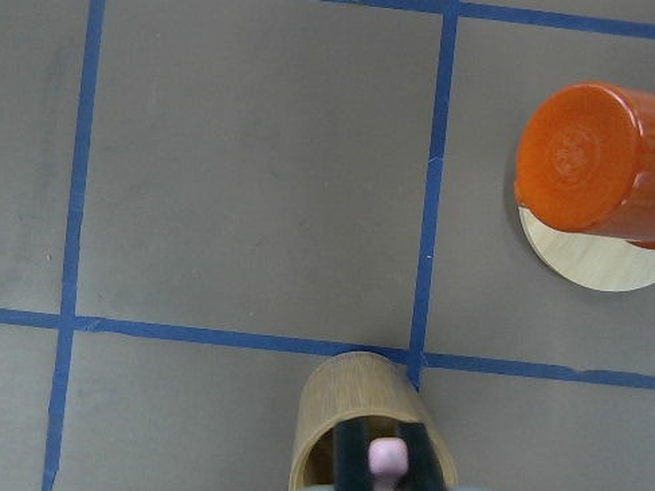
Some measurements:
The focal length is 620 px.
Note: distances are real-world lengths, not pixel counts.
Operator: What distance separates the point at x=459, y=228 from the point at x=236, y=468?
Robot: 22.3 cm.
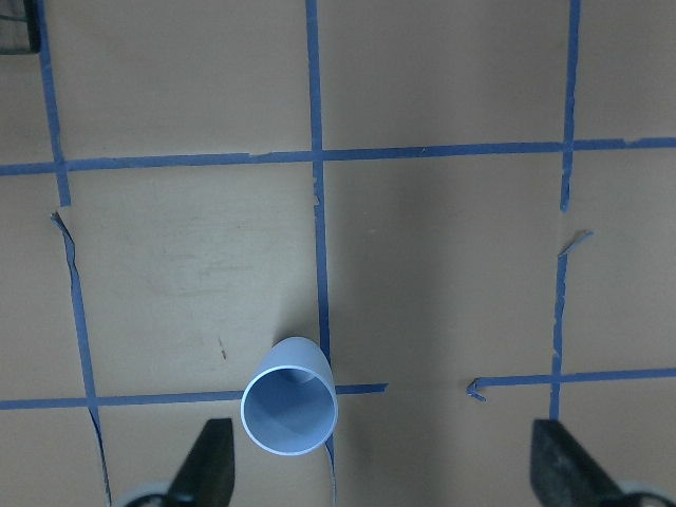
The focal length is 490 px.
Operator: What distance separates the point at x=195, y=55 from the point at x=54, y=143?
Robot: 15.4 cm.
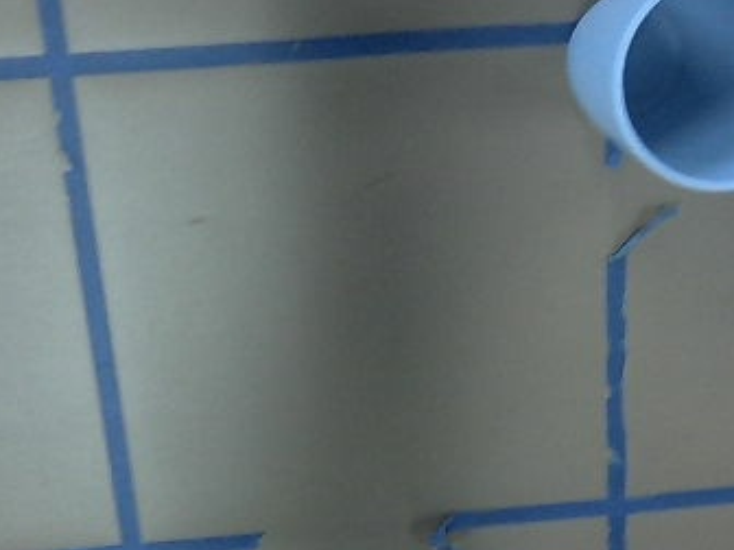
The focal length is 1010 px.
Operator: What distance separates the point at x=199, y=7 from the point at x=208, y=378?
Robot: 16.9 cm.
